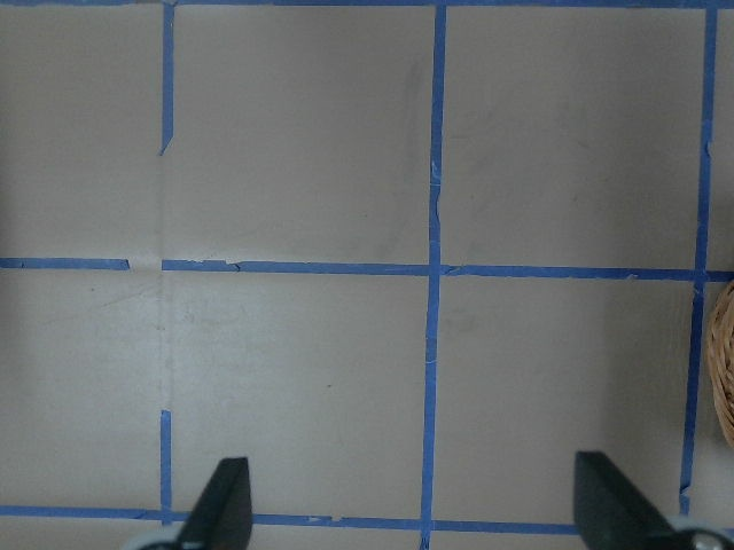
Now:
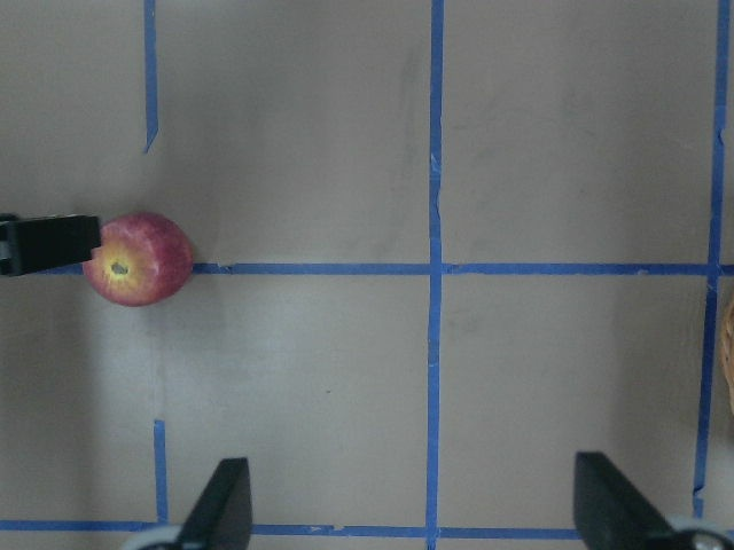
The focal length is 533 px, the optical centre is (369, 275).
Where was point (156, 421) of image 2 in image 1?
[163, 411]
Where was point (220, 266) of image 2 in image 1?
[228, 263]
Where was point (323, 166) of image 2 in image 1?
[329, 170]
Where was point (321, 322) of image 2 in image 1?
[324, 319]
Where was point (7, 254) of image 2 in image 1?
moved
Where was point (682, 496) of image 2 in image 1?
[671, 494]
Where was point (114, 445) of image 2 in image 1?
[121, 434]
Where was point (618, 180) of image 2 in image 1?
[610, 188]
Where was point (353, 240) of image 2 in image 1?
[356, 240]
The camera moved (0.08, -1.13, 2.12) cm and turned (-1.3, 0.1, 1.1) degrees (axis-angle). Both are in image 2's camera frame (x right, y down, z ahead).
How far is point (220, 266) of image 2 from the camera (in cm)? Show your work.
In image 1: (228, 263)
Lens distortion: small
With the camera's turn undone = (228, 263) rotated by (1.3, -0.1, -1.1) degrees = (227, 254)
Parallax in y = 254 - 266 = -12 px
Pixels from centre = 254 - 275 = -21 px
Depth = (focal length * move down - pixels from centre * move ahead) / parallax = (533 * (-1.13) - (-21) * 2.12) / (-12) = (-602.29 - (-44.52)) / (-12) = -557.77 / (-12) = 46.5 cm
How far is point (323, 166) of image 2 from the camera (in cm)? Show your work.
In image 1: (329, 170)
Lens distortion: small
With the camera's turn undone = (329, 170) rotated by (1.3, -0.1, -1.1) degrees = (326, 158)
Parallax in y = 158 - 166 = -8 px, too small to triangulate
Depth ~ 45.5 cm
